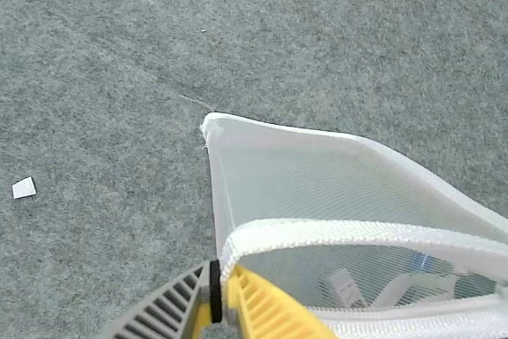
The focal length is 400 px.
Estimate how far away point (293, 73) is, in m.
0.320
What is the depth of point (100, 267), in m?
0.275
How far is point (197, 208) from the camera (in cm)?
29.1
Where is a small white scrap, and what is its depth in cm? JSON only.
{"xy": [24, 187], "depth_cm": 27.6}
